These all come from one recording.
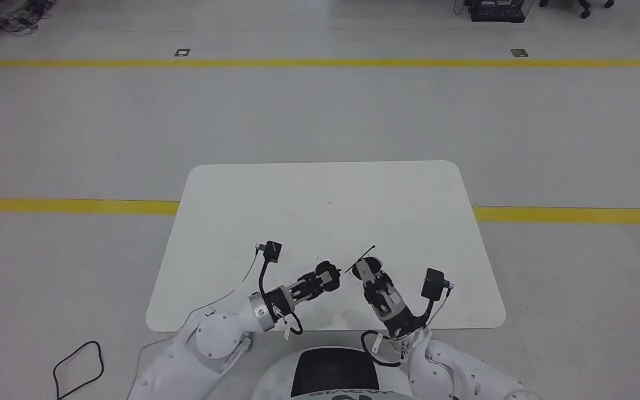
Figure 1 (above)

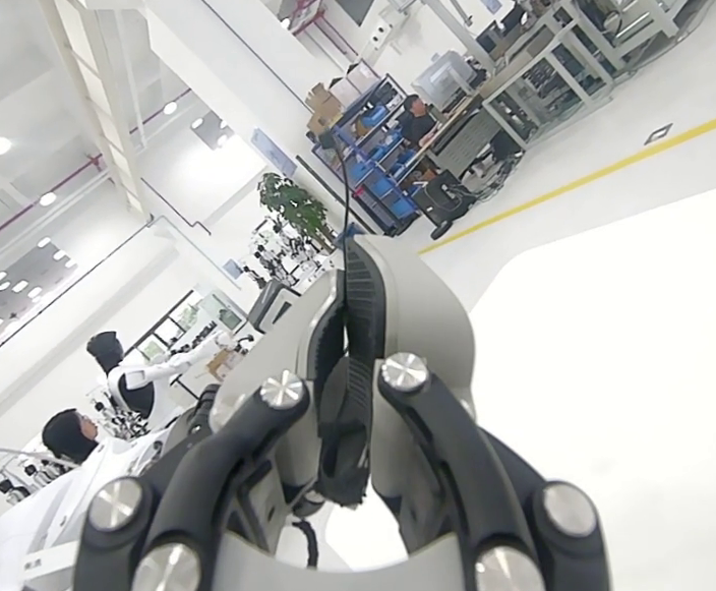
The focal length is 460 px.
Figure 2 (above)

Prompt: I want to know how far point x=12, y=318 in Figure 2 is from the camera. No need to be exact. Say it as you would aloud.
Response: Twenty feet.

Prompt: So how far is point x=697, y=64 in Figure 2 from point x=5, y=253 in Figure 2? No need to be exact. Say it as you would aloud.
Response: Twenty-six feet.

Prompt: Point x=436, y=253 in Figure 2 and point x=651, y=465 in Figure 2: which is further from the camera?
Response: Point x=436, y=253 in Figure 2.

